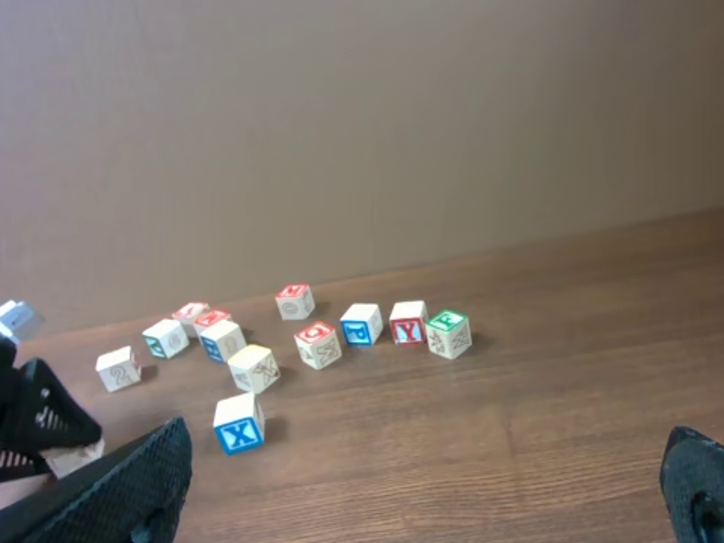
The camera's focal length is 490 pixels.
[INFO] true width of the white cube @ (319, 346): 4 centimeters
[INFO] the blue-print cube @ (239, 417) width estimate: 3 centimeters
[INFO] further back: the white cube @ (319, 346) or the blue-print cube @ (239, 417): The white cube
